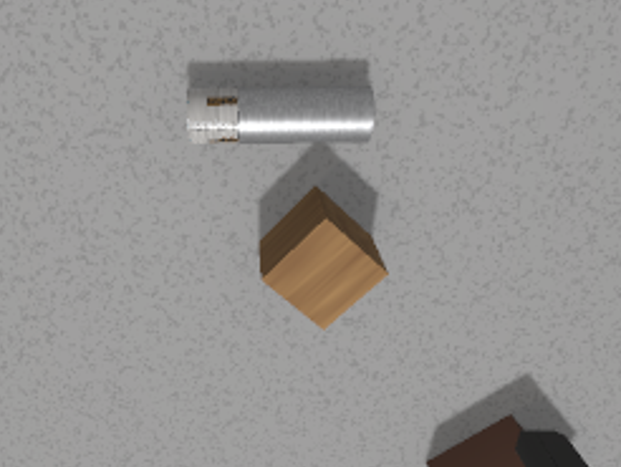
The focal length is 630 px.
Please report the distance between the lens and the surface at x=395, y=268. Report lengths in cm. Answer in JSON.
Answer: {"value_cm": 30}
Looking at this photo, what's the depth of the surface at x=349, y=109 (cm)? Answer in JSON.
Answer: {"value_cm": 24}
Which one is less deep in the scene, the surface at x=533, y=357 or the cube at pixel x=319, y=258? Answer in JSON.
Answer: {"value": "cube at pixel x=319, y=258"}
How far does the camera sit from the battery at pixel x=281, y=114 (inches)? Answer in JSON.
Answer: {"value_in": 10}
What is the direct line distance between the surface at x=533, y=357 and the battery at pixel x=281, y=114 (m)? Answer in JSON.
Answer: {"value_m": 0.18}
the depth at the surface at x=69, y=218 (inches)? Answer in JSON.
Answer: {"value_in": 11}
